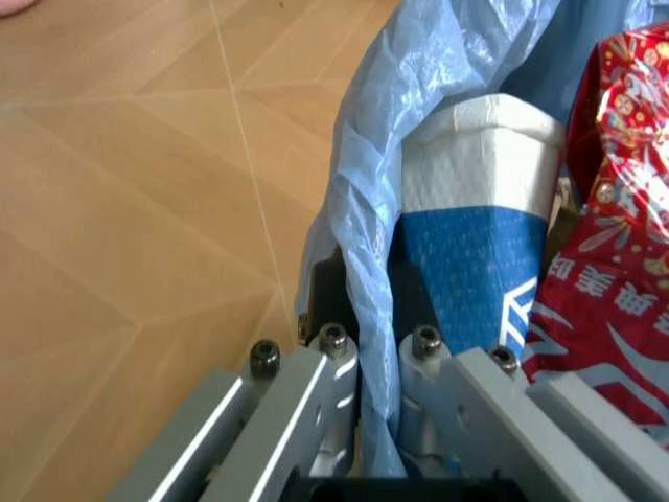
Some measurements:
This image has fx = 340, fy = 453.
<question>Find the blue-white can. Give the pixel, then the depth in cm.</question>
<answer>(476, 252), 12.7 centimetres</answer>
